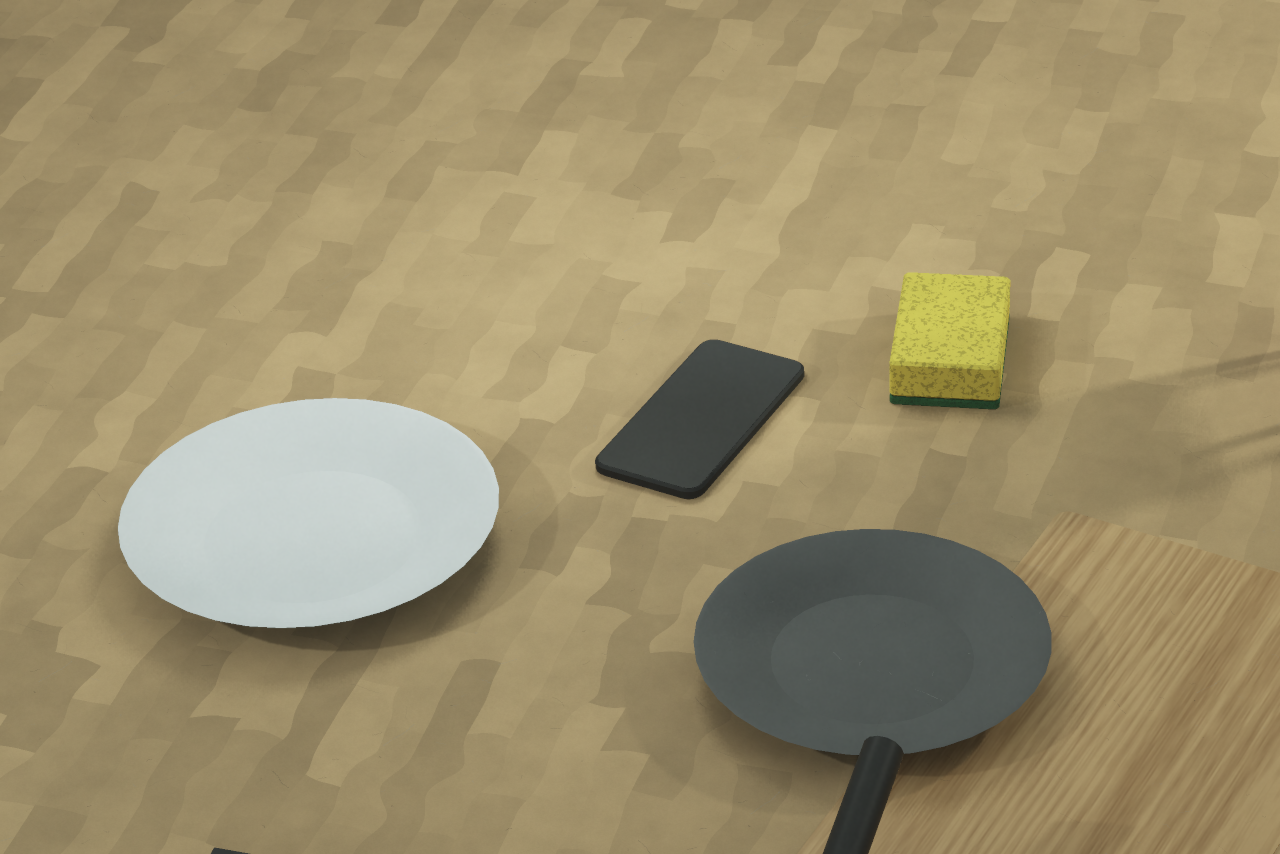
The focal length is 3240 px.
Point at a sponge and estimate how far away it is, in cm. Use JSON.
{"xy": [950, 341], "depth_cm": 204.1}
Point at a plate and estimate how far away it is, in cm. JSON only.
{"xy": [872, 641], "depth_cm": 184.6}
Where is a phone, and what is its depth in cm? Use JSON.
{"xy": [700, 419], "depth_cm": 202.6}
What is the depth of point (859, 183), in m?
2.263
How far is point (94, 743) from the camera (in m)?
1.812
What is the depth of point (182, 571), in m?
1.920
